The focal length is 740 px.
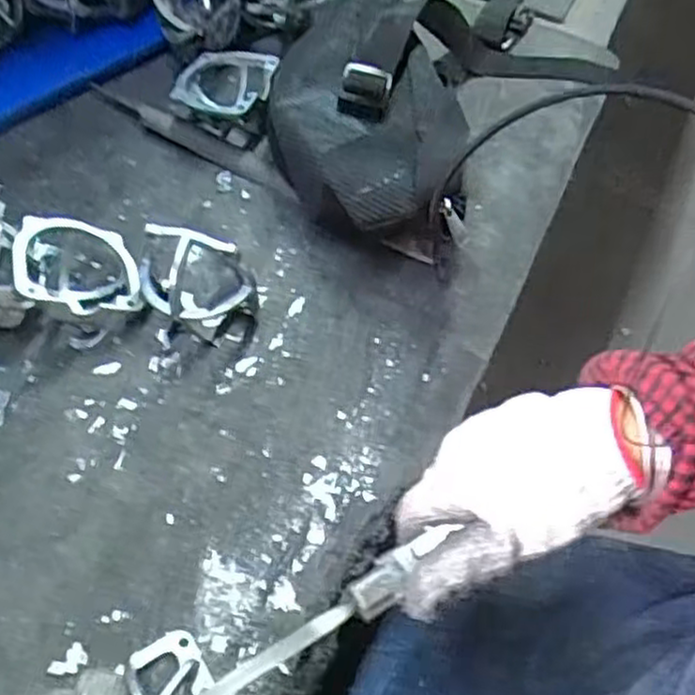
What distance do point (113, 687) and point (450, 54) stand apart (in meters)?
0.572

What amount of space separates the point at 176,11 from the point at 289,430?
422 millimetres

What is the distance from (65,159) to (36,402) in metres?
0.243

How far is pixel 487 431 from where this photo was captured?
428 mm

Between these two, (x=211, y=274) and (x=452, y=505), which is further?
(x=211, y=274)

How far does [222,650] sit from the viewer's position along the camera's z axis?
0.432 meters

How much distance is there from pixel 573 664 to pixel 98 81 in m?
0.608

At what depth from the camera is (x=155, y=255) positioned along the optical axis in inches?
20.95

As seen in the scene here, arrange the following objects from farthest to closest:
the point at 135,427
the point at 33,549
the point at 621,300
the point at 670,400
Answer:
1. the point at 621,300
2. the point at 135,427
3. the point at 33,549
4. the point at 670,400

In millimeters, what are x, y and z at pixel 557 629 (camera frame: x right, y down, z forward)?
(137, 184, 484)

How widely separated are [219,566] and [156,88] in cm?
43.2

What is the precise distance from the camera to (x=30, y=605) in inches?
17.21

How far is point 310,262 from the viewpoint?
577 millimetres

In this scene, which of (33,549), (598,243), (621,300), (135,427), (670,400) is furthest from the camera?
(621,300)

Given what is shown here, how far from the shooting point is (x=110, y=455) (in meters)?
0.488

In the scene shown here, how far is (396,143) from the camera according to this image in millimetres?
570

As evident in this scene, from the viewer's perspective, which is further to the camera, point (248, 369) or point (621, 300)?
point (621, 300)

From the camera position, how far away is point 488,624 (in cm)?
49.7

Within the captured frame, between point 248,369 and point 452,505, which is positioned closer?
point 452,505

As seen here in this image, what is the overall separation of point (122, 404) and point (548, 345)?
1.420 m

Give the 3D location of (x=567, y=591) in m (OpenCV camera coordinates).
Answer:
(0.146, 0.162, 0.492)

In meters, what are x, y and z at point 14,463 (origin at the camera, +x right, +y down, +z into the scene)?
(-0.216, 0.076, 0.485)

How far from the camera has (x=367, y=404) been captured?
1.700 ft
